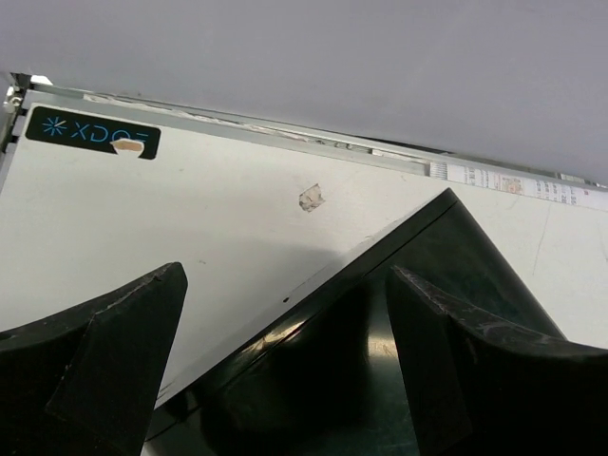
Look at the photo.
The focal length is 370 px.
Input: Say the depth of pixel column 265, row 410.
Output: 138 mm
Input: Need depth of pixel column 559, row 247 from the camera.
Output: 439 mm
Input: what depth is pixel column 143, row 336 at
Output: 114 mm
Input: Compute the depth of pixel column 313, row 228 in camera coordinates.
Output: 367 mm
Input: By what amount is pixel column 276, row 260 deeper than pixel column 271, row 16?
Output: 62 mm
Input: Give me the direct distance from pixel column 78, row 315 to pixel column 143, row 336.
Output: 26 mm
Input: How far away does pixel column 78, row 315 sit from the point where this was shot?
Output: 92 mm
